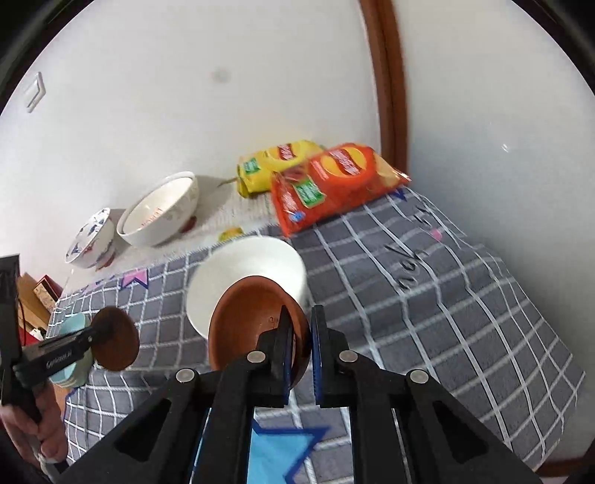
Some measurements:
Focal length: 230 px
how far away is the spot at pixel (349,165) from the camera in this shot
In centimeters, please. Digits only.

30

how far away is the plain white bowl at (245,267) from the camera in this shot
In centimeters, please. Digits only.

25

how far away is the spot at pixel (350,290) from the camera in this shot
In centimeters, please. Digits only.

23

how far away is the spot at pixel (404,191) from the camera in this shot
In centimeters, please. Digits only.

33

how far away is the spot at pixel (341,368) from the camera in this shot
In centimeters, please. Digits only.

7

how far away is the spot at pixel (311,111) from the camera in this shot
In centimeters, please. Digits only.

43

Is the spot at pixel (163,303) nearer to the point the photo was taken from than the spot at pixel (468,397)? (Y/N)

N

